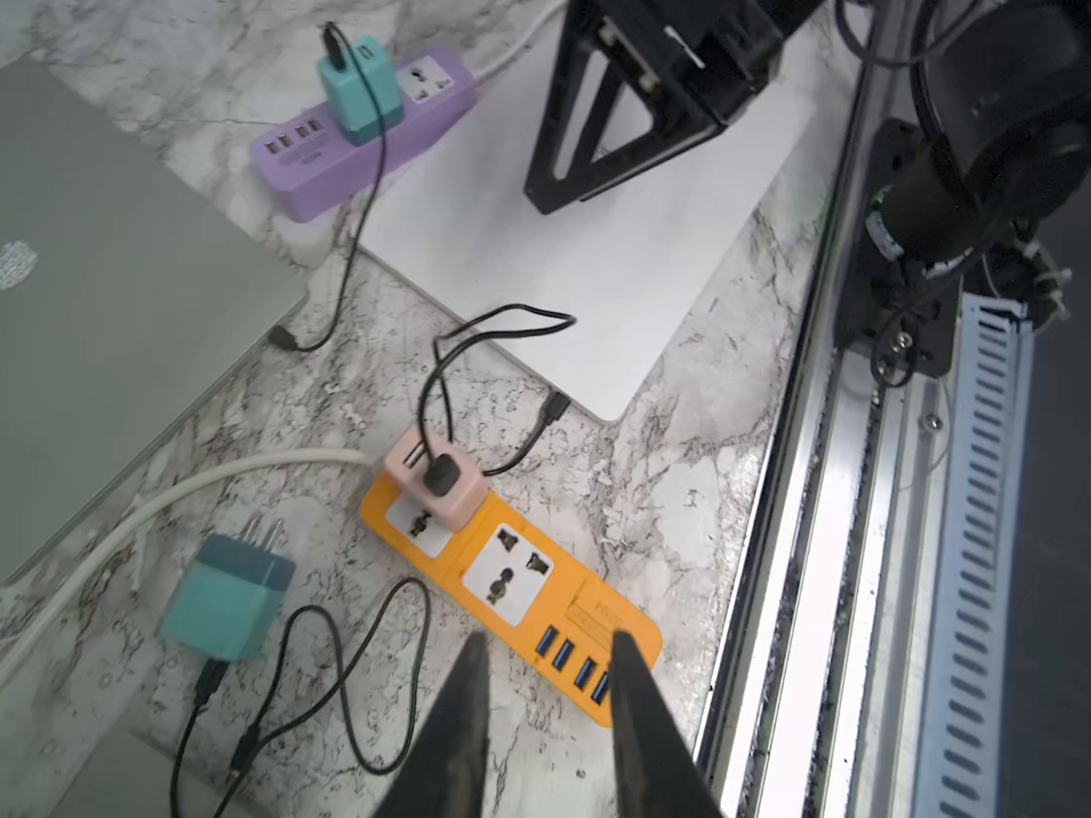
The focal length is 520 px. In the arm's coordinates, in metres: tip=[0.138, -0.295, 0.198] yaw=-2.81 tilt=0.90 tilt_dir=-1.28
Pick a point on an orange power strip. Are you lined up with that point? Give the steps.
Orange power strip: at (501, 575)
Spot straight below the gripper: (517, 633)
Gap right in the picture: about -0.008 m
Gap up in the picture: about 0.023 m
Picture right, in the arm's axes = (cos(yaw), sin(yaw)) = (cos(-2.81), sin(-2.81)) = (-0.946, -0.326)
Picture up, in the arm's axes = (-sin(yaw), cos(yaw)) = (0.326, -0.946)
Move = gap right * picture right + gap up * picture up = -0.008 * (-0.946, -0.326) + 0.023 * (0.326, -0.946) = (0.015, -0.019) m
New position = tip + move = (0.138, -0.295) + (0.015, -0.019) = (0.153, -0.314) m
Length of the move = sqrt(0.015^2 + (-0.019)^2) = 0.024 m
Lined up (within 0.02 m)? 0.024 >= 0.02, so no
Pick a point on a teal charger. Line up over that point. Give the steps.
Teal charger: at (360, 91)
Spot straight below the gripper: (517, 633)
Gap right in the picture: about -0.101 m
Gap up in the picture: about 0.280 m
Picture right, in the arm's axes = (cos(yaw), sin(yaw)) = (cos(-2.81), sin(-2.81)) = (-0.946, -0.326)
Picture up, in the arm's axes = (-sin(yaw), cos(yaw)) = (0.326, -0.946)
Move = gap right * picture right + gap up * picture up = -0.101 * (-0.946, -0.326) + 0.280 * (0.326, -0.946) = (0.187, -0.232) m
New position = tip + move = (0.138, -0.295) + (0.187, -0.232) = (0.325, -0.527) m
Length of the move = sqrt(0.187^2 + (-0.232)^2) = 0.298 m
Lined up to begin with (within 0.02 m)? 0.298 >= 0.02, so no
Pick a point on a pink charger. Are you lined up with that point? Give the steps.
Pink charger: at (462, 502)
Spot straight below the gripper: (517, 633)
Gap right in the picture: about -0.025 m
Gap up in the picture: about 0.048 m
Picture right, in the arm's axes = (cos(yaw), sin(yaw)) = (cos(-2.81), sin(-2.81)) = (-0.946, -0.326)
Picture up, in the arm's axes = (-sin(yaw), cos(yaw)) = (0.326, -0.946)
Move = gap right * picture right + gap up * picture up = -0.025 * (-0.946, -0.326) + 0.048 * (0.326, -0.946) = (0.039, -0.037) m
New position = tip + move = (0.138, -0.295) + (0.039, -0.037) = (0.177, -0.332) m
Length of the move = sqrt(0.039^2 + (-0.037)^2) = 0.054 m
Lined up (within 0.02 m)? 0.054 >= 0.02, so no
